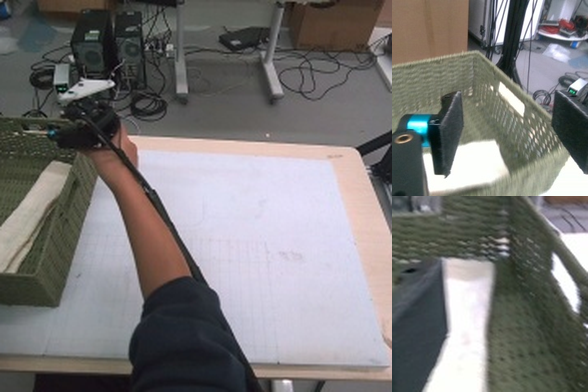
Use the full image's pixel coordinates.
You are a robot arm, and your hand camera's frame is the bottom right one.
At what distance from the camera does the point at 413,256 appear? Measure in inches. No need to be exact.

18 inches

Is the point at 513,246 nearer than 36 inches to the camera or not?

yes

How far does the camera sit from the cloth at 463,391? Measure in inches. No need to be exact.

12 inches

What's the camera's distance to the point at 534,214? Measure in inches. No need to be exact.

14 inches

From this vantage point, how far off is the point at 458,325? Measure in inches. No need to be exact.

14 inches

Of the point at 468,383 and the point at 407,228, is the latter farther from the camera?

yes

Checking: how far is the point at 577,204 from my camera right now? Measure in inches. No need to be exact.

103 inches

If you stretched a string from the point at 413,256 straight to the cloth at 463,391, how long would it be? Measure in inches. No need to be exact.

9 inches

